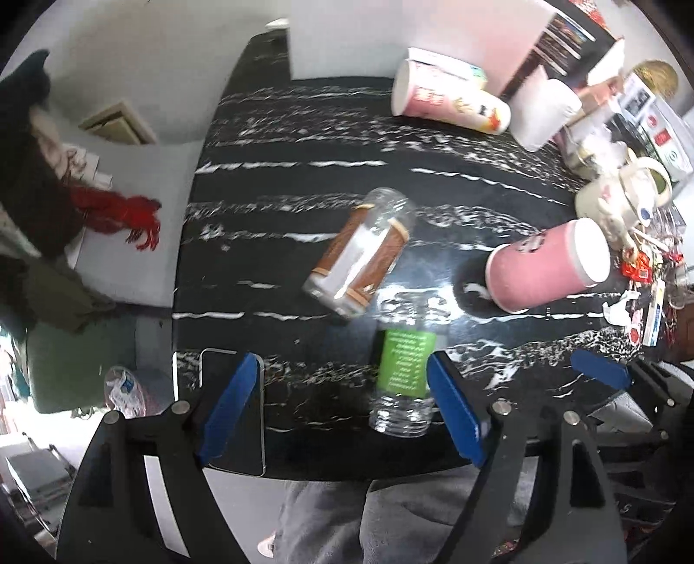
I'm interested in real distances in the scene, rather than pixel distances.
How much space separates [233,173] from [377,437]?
1.157 ft

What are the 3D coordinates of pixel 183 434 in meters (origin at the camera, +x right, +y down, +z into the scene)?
(-0.050, 0.049, 0.062)

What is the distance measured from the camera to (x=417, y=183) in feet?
1.002

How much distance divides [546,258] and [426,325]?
14.1 centimetres

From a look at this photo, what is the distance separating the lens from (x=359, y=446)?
0.245m

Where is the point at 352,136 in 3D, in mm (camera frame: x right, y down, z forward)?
(13, -184, 315)

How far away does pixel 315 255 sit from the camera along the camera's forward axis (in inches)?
11.11

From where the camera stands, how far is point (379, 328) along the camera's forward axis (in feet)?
0.887

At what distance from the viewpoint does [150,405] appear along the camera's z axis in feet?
2.375

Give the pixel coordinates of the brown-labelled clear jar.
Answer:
(360, 256)

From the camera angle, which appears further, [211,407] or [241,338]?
[241,338]

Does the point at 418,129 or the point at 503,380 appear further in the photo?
the point at 418,129

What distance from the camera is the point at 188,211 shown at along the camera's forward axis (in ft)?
0.945

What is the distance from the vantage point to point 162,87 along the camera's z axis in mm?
463

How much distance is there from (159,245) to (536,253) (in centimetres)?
74.9

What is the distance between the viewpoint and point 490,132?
0.306 meters

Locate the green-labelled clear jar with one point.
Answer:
(406, 365)

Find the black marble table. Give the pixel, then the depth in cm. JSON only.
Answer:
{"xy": [304, 182], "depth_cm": 29.9}

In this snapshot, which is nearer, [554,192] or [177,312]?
[177,312]

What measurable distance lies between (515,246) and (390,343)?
0.572 ft
